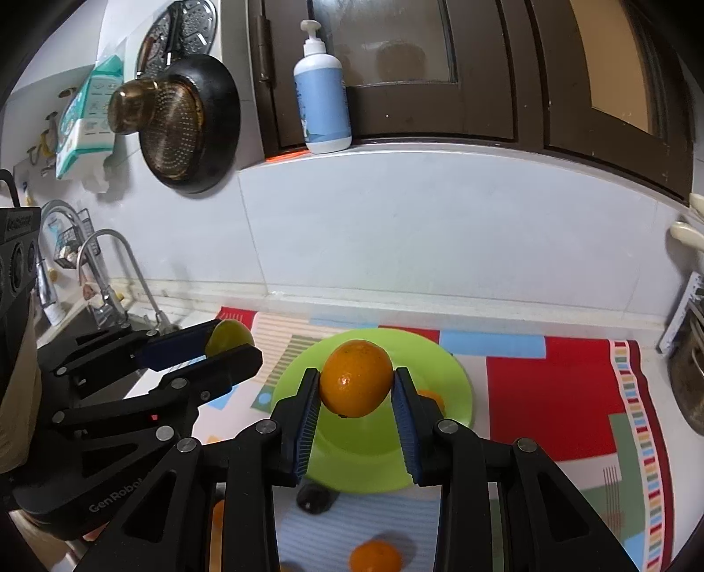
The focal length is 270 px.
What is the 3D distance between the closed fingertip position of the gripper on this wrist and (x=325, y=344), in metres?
0.230

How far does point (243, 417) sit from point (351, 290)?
0.226 metres

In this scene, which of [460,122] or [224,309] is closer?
[460,122]

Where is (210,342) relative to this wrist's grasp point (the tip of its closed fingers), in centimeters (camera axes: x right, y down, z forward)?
(-8.1, -1.4, 0.4)

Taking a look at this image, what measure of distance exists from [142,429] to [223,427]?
0.807 feet

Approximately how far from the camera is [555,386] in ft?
0.857

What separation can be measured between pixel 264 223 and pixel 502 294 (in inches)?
13.47

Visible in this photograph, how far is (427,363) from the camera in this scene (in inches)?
12.46

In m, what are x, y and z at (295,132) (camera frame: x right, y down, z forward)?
(-0.088, -0.249, 0.332)

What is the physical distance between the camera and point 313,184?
309mm

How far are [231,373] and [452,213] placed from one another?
27.5cm

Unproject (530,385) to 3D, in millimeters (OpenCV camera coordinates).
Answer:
(216, 102, 273)

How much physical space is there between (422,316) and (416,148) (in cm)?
21.5

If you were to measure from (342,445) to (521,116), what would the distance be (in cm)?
44.5

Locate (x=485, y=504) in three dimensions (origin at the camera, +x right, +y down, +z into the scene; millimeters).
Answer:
(31, 47, 45)

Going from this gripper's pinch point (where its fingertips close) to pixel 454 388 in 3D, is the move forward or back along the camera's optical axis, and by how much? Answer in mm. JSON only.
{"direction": "forward", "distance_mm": 148}

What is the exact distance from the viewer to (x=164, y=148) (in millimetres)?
271

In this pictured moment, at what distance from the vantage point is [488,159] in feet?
0.775

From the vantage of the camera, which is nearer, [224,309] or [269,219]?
[269,219]

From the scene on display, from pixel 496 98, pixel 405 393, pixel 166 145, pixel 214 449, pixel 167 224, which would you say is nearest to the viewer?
pixel 214 449

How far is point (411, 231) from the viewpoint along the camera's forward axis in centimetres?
31.3

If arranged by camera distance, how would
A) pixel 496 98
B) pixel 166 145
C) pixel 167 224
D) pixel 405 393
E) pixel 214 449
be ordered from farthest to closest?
pixel 167 224, pixel 166 145, pixel 496 98, pixel 405 393, pixel 214 449

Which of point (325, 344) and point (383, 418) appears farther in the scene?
point (325, 344)

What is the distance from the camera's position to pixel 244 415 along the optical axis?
0.290 m

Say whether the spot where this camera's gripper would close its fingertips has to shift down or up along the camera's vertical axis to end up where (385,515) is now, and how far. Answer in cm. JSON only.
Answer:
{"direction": "down", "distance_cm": 15.3}

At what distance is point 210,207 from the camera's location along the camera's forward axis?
0.366 m

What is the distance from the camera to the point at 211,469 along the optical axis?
6.1cm
